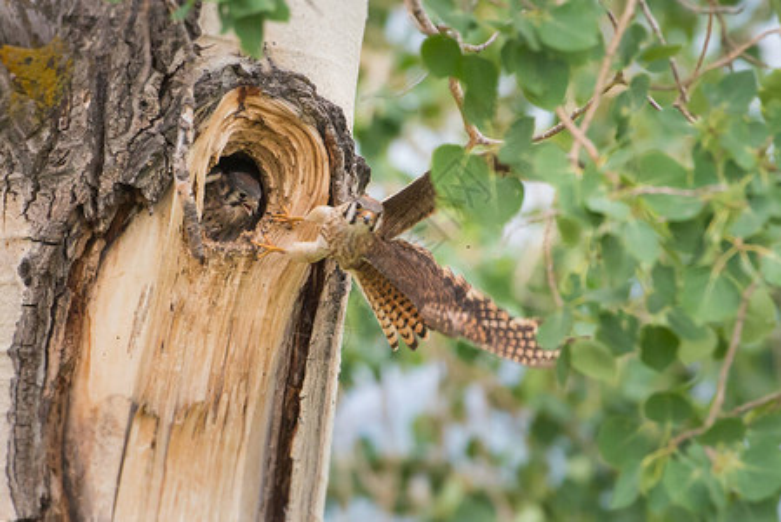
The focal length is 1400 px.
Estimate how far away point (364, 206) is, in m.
1.291
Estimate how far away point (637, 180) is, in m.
1.096
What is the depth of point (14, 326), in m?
1.205
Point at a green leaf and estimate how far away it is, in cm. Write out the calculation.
Location: (479, 87)
Edges: (477, 56), (482, 124)
Size in pixels = √((482 - 477)² + (124 - 56)²) = 68 px
True size ≈ 5.5 cm
Distance from the camera = focal length · true size / size in pixels = 1400 · 5.5 / 68 = 113.2 cm
